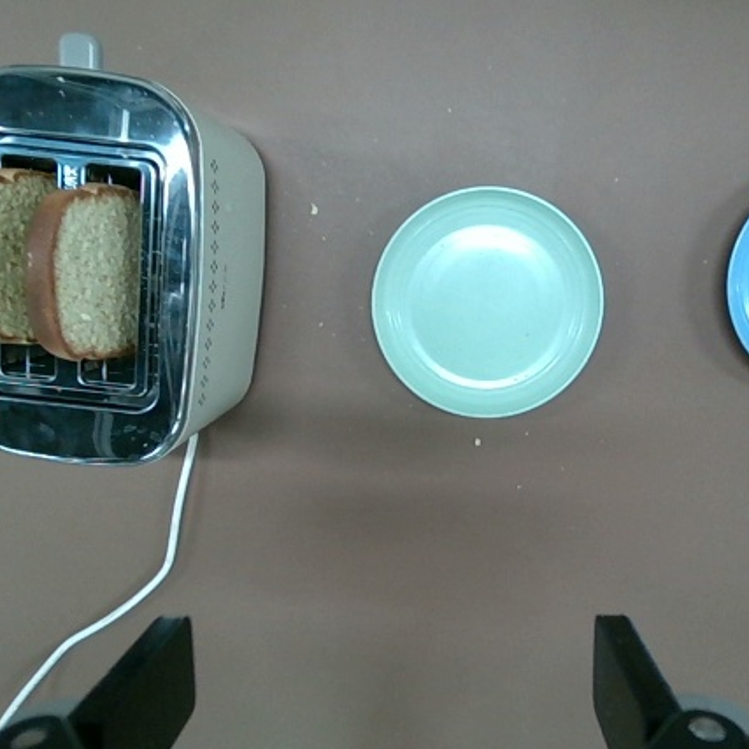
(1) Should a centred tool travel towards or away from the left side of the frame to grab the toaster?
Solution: Towards.
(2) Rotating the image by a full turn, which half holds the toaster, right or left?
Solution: Left.
